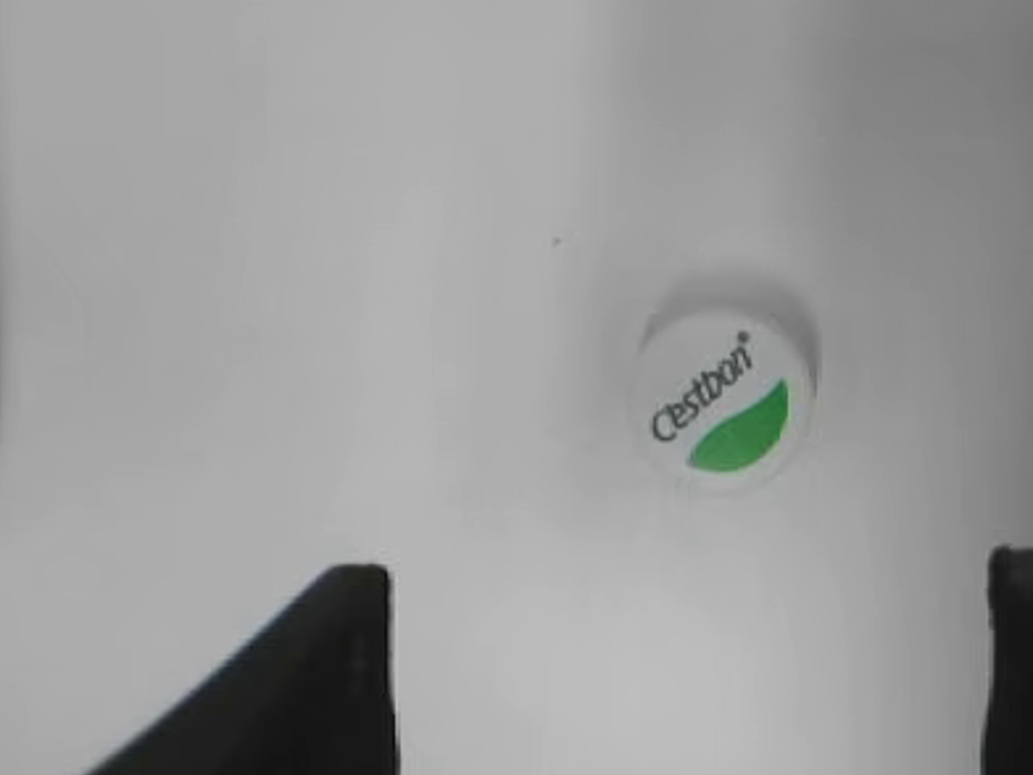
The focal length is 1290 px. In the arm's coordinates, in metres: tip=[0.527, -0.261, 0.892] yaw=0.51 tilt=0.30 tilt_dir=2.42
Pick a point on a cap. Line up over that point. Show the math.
Cap: at (731, 399)
Going straight down, the gripper lands at: (735, 473)
Error right in the image ≈ -0.001 m
Error up in the image ≈ 0.012 m
Image right, in the arm's axes = (cos(yaw), sin(yaw)) = (cos(0.51), sin(0.51)) = (0.873, 0.488)
Image up, in the arm's axes = (-sin(yaw), cos(yaw)) = (-0.488, 0.873)
Move = error right × image right + error up × image up = -0.001 × (0.873, 0.488) + 0.012 × (-0.488, 0.873) = (-0.007, 0.010) m
Goal = tip + move = (0.527, -0.261) + (-0.007, 0.010) = (0.520, -0.251) m
Distance to move = √((-0.007)² + 0.010²) = 0.012 m
Lined up before the move (within 0.02 m)? 0.012 < 0.02, so yes
